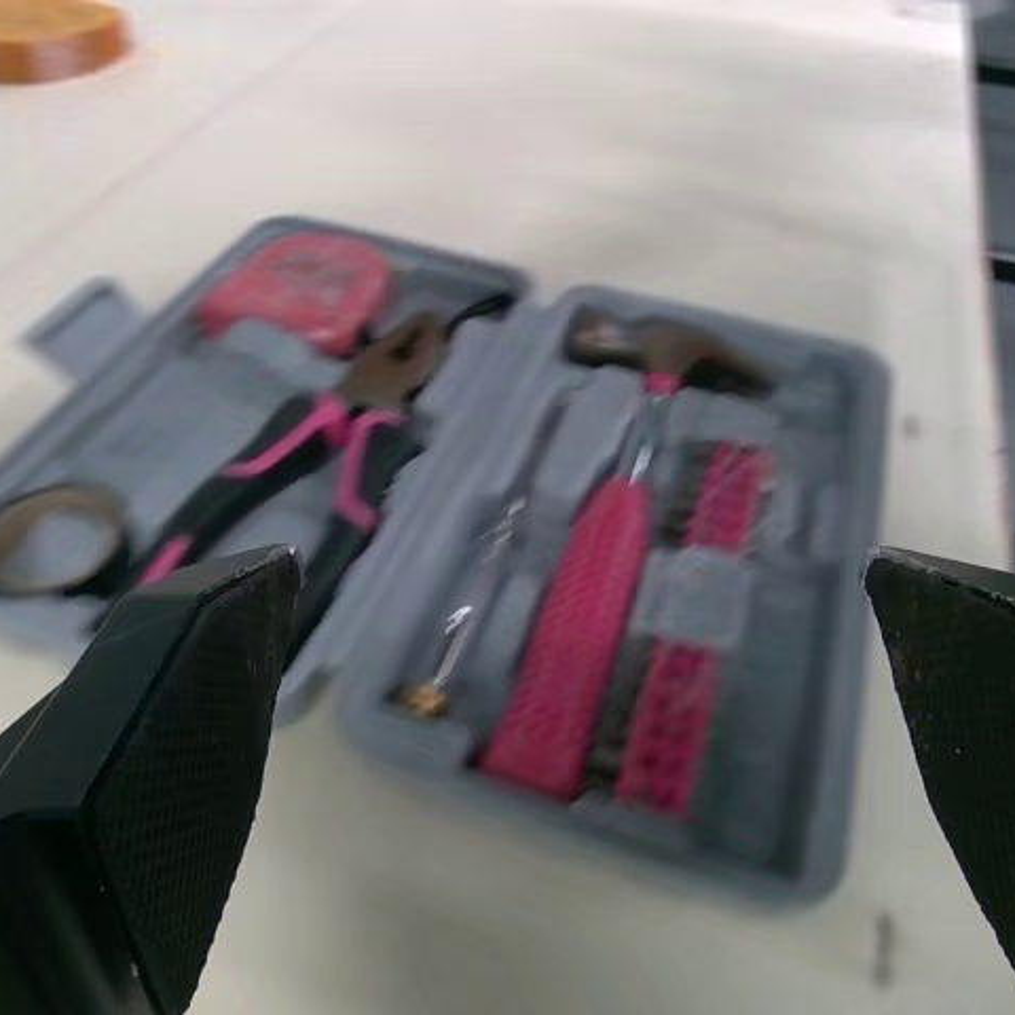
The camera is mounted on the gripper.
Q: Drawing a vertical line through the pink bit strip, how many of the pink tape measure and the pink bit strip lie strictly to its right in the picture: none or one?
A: None.
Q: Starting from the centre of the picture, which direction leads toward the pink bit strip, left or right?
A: Right.
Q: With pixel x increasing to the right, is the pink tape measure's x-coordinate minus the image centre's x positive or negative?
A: Negative.
